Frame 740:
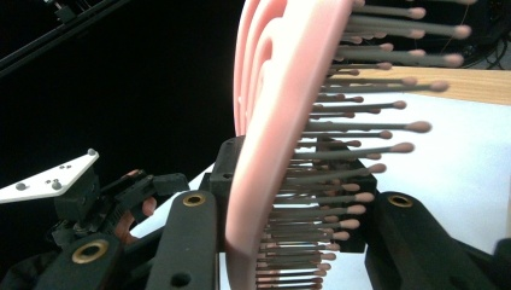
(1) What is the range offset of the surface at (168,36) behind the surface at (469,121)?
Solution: 65.3 centimetres
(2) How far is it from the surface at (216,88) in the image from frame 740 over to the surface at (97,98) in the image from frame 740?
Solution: 43.2 centimetres
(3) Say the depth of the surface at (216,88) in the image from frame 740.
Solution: 109.1 centimetres
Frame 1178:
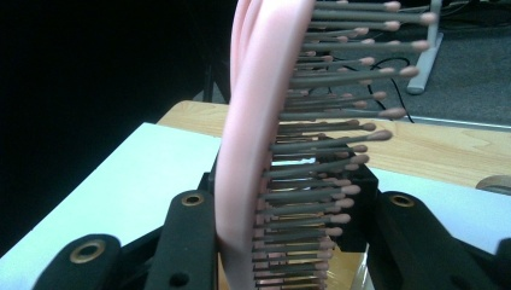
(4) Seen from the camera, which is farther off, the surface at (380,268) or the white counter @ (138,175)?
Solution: The white counter @ (138,175)
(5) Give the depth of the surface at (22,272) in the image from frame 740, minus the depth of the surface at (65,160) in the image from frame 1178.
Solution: -71.6 centimetres
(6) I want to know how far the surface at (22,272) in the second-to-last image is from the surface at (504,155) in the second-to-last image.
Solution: 46.9 centimetres
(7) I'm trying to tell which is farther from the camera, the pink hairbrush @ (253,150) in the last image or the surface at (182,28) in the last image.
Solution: The surface at (182,28) in the last image
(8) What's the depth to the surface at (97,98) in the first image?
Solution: 90.6 centimetres
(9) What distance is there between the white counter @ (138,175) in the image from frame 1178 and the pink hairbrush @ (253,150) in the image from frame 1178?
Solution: 40.1 centimetres
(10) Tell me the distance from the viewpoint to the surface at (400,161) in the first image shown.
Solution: 30.4 centimetres
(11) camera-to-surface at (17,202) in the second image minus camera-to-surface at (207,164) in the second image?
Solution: 49.8 centimetres
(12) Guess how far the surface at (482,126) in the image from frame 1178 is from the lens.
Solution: 95.1 centimetres
